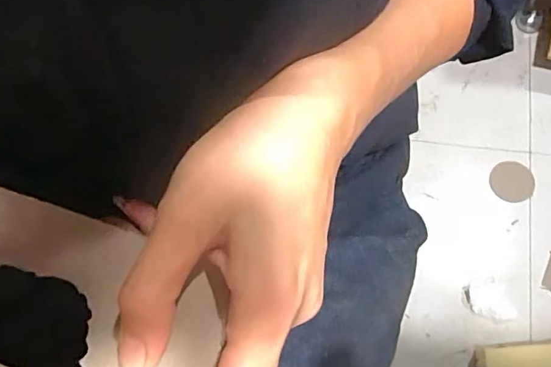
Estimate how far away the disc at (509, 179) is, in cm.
103.2
